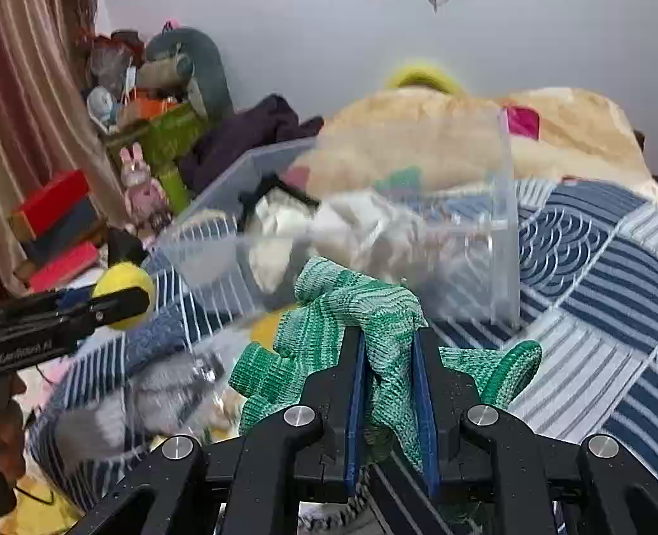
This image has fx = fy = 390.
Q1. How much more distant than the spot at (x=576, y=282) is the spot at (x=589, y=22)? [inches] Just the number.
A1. 31.0

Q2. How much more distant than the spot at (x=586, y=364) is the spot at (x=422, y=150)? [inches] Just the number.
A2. 6.2

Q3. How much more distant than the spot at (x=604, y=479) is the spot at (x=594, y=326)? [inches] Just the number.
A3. 5.2

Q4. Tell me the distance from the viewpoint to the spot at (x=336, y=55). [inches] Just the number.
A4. 58.2

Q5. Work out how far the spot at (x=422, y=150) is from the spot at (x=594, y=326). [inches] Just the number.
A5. 8.2

